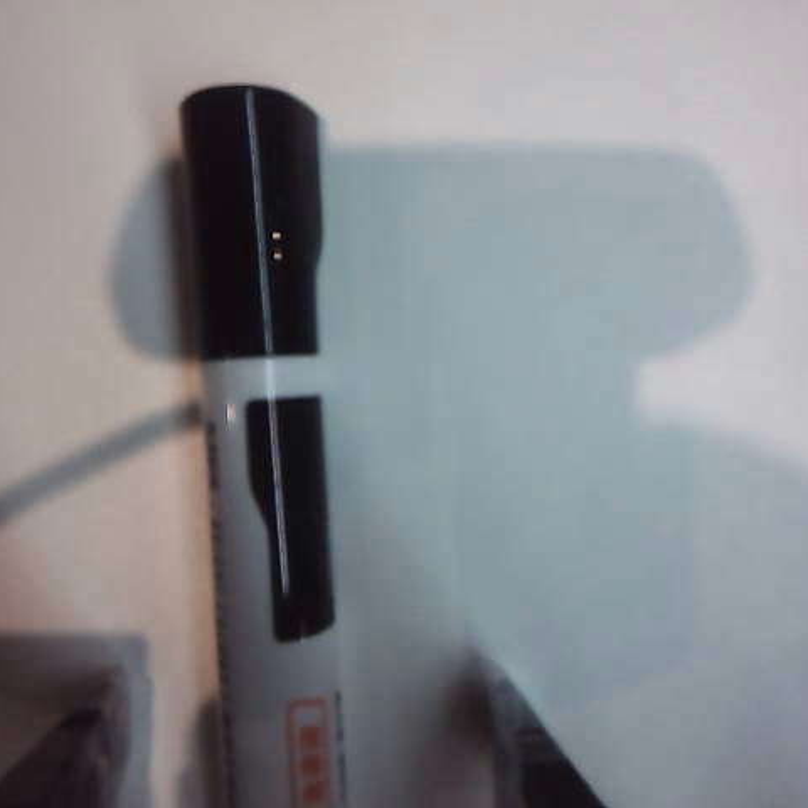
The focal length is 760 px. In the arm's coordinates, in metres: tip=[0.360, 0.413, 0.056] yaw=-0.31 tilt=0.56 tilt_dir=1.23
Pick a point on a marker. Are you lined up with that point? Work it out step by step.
Marker: at (248, 135)
Spot straight below the gripper: (308, 699)
Gap right in the picture ≈ -0.008 m
Gap up in the picture ≈ 0.067 m
Picture right, in the arm's axes = (cos(yaw), sin(yaw)) = (cos(-0.31), sin(-0.31)) = (0.952, -0.305)
Picture up, in the arm's axes = (-sin(yaw), cos(yaw)) = (0.305, 0.952)
Move = gap right × picture right + gap up × picture up = -0.008 × (0.952, -0.305) + 0.067 × (0.305, 0.952) = (0.013, 0.066) m
New position = tip + move = (0.360, 0.413) + (0.013, 0.066) = (0.373, 0.479) m
Length of the move = √(0.013² + 0.066²) = 0.067 m
Lined up (within 0.02 m)? 0.067 ≥ 0.02, so no
